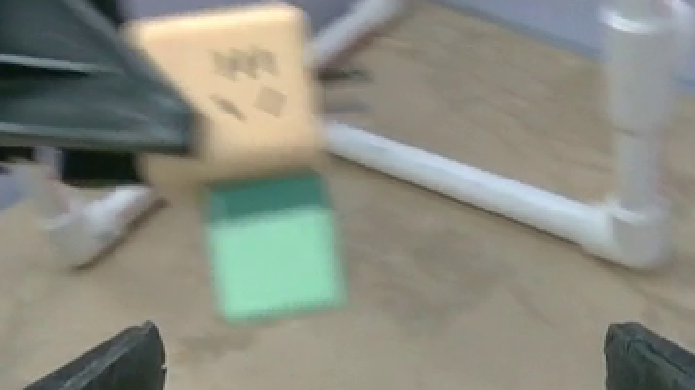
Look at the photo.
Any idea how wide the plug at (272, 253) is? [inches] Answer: 1.6 in
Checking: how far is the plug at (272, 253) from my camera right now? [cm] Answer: 26.5 cm
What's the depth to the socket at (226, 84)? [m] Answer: 0.269 m
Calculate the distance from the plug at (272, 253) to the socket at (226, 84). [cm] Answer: 5.6 cm
